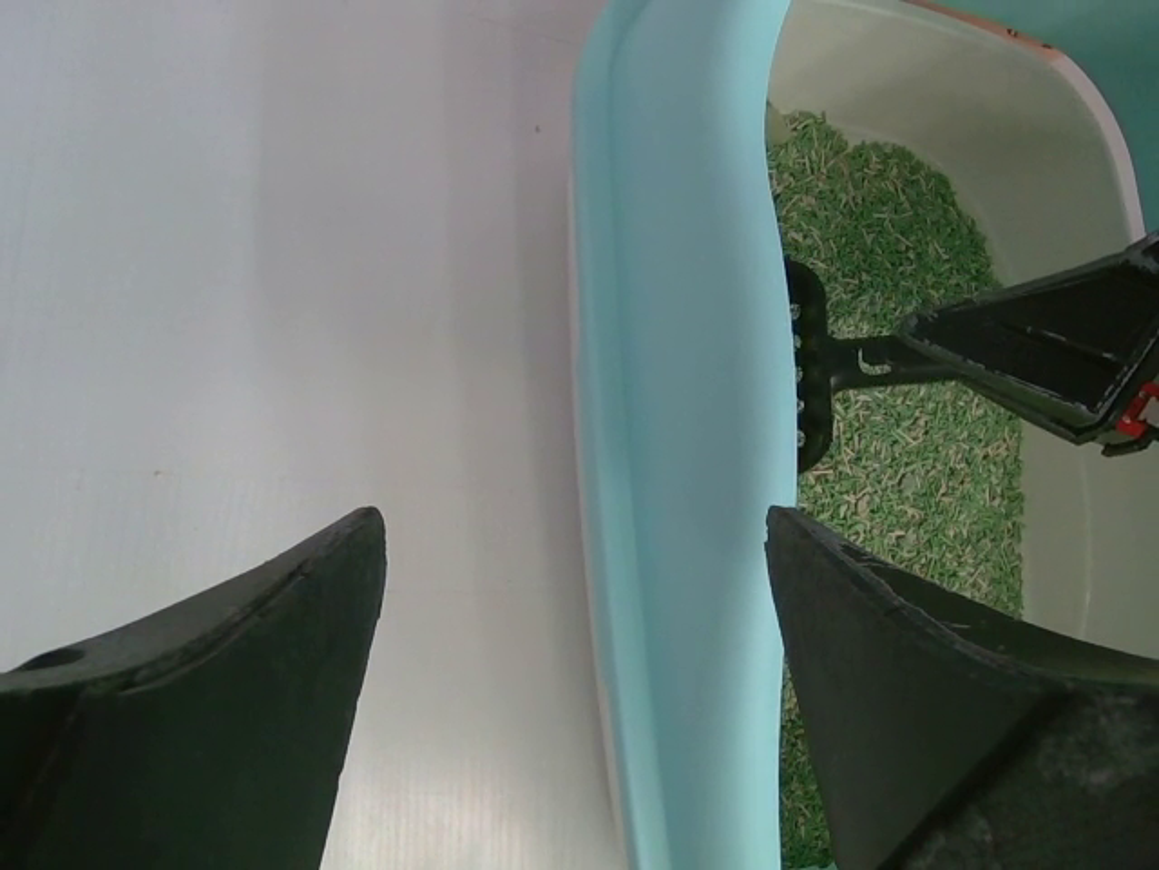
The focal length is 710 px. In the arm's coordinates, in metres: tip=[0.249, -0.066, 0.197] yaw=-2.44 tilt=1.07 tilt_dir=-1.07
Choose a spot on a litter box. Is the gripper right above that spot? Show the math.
Litter box: pixel (987, 104)
Where the gripper would land: (438, 539)
Error right in the picture ~ 0.282 m
Error up in the picture ~ 0.238 m
Picture right, in the arm's axes = (cos(yaw), sin(yaw)) = (cos(-2.44), sin(-2.44)) = (-0.764, -0.645)
Picture up, in the arm's axes = (-sin(yaw), cos(yaw)) = (0.645, -0.764)
Move = error right * picture right + error up * picture up = 0.282 * (-0.764, -0.645) + 0.238 * (0.645, -0.764) = (-0.062, -0.364) m
New position = tip + move = (0.249, -0.066) + (-0.062, -0.364) = (0.187, -0.430) m
Length of the move = sqrt((-0.062)**2 + (-0.364)**2) = 0.369 m
Lined up (within 0.02 m)? 0.369 >= 0.02, so no
